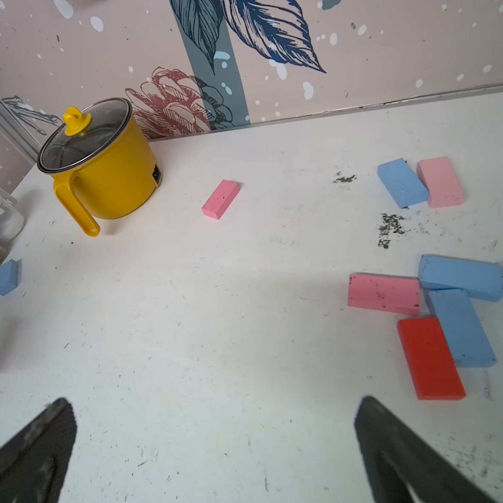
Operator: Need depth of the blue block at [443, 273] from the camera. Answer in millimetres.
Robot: Approximately 268 millimetres
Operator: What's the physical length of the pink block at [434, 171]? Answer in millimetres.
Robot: Approximately 60 millimetres
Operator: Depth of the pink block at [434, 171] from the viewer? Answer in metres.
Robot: Approximately 0.328 metres
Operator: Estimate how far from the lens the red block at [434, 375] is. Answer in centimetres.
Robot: Approximately 23.0 centimetres
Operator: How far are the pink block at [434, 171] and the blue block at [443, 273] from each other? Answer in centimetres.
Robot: Approximately 12.7 centimetres
